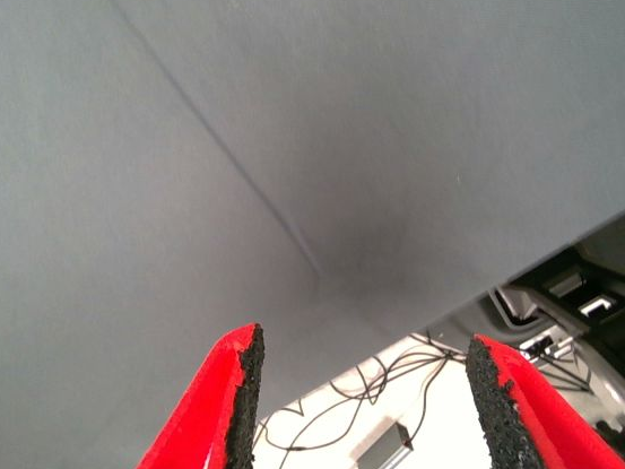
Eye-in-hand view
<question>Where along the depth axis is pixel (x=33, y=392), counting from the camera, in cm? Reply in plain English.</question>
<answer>Seen from the camera, pixel (x=33, y=392) lies at a depth of 26.0cm.</answer>
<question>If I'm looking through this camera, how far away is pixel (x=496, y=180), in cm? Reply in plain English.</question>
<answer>Pixel (x=496, y=180) is at a depth of 22.7cm.</answer>
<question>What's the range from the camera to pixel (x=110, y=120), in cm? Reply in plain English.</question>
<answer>The range from the camera to pixel (x=110, y=120) is 20.8cm.</answer>
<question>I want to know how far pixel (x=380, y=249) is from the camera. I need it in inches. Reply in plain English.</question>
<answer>The camera is separated from pixel (x=380, y=249) by 9.3in.</answer>
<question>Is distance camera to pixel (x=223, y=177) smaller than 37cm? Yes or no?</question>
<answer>Yes</answer>
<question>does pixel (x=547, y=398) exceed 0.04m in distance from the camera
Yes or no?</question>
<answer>Yes</answer>
